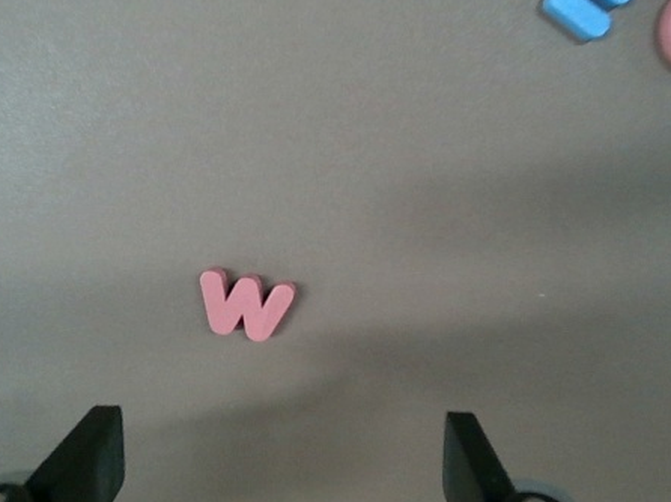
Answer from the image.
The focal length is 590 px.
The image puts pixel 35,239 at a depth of 8.8 inches.
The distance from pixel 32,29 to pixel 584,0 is 7.9 inches.
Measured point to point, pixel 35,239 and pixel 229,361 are 3.5 inches apart.
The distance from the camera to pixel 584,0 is 8.0 inches.
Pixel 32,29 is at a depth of 8.2 inches.
